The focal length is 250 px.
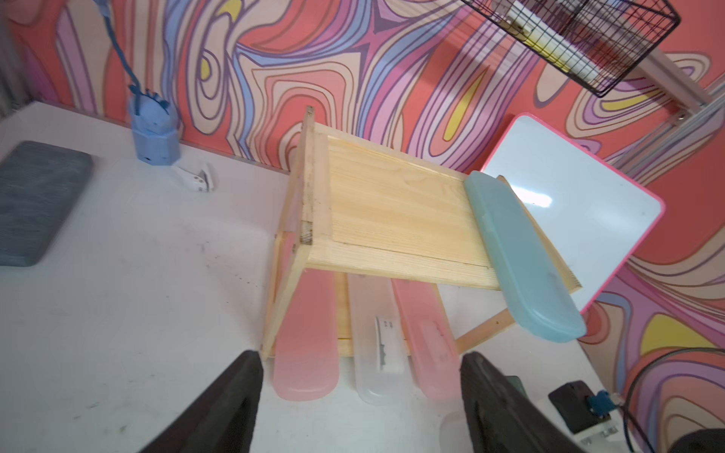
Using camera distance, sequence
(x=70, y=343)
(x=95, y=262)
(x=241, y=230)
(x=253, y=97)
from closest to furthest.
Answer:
1. (x=70, y=343)
2. (x=95, y=262)
3. (x=241, y=230)
4. (x=253, y=97)

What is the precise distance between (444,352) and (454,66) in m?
0.47

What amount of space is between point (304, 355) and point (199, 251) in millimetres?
211

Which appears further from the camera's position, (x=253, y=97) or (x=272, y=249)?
(x=253, y=97)

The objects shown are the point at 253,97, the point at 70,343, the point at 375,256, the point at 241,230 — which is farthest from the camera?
the point at 253,97

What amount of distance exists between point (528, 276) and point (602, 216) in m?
0.44

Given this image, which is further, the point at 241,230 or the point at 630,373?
the point at 630,373

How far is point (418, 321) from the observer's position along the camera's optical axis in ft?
1.30

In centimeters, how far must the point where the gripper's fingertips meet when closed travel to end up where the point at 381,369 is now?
27.0

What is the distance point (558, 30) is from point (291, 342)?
0.61 metres

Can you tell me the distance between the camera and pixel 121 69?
0.43 metres

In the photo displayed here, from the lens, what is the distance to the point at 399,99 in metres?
0.51

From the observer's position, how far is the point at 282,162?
56.9cm

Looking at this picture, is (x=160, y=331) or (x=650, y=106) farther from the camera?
(x=650, y=106)

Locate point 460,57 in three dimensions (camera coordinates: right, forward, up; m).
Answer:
(0.178, 0.466, 0.284)

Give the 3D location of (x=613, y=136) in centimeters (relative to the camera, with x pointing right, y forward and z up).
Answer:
(58.6, 59.4, 19.0)

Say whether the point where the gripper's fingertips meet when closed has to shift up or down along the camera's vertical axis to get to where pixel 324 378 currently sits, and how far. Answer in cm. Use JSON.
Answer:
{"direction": "down", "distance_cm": 11.9}

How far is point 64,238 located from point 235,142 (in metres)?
0.30

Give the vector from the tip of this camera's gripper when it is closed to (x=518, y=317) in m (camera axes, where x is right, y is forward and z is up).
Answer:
(0.135, 0.126, -0.027)

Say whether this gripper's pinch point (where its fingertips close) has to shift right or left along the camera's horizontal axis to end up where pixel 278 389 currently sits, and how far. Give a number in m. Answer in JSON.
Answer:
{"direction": "left", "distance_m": 0.094}

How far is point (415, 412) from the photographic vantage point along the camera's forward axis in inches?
13.83

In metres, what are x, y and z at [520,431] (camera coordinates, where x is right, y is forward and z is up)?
(0.038, 0.061, -0.047)

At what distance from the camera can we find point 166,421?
25.0 cm

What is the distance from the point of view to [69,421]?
8.94 inches

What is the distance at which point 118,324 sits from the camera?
0.926ft

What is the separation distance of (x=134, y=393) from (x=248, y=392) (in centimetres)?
27.6

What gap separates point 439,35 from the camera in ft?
1.45
